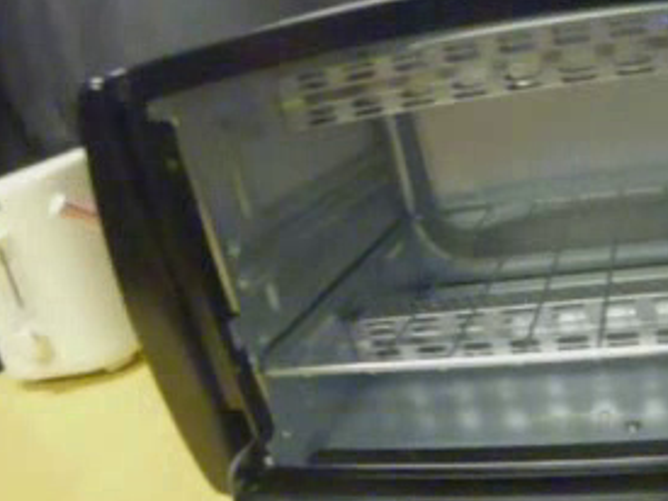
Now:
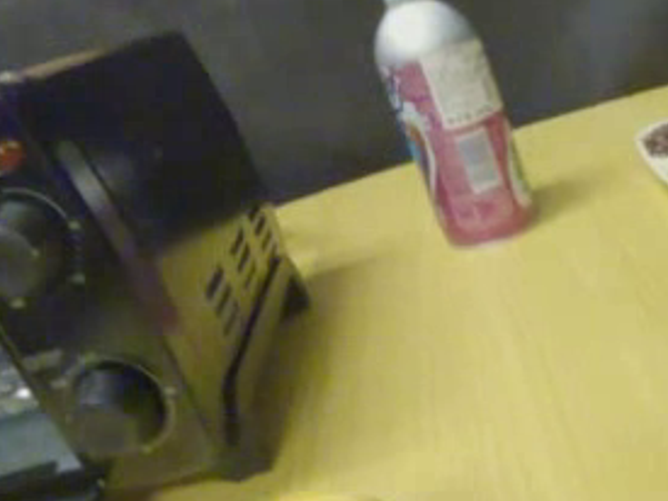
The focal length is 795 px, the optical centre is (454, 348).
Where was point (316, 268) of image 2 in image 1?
out of view
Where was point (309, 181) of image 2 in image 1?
out of view
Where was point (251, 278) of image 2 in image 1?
out of view
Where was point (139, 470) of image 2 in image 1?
out of view
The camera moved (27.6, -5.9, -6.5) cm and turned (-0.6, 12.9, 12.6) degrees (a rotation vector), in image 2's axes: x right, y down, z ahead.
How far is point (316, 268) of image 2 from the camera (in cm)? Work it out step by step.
In image 1: out of view, so can't triangulate
Depth by eye ≈ 53.9 cm
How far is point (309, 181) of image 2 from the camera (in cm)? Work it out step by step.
In image 1: out of view, so can't triangulate
Depth by eye ≈ 74.9 cm
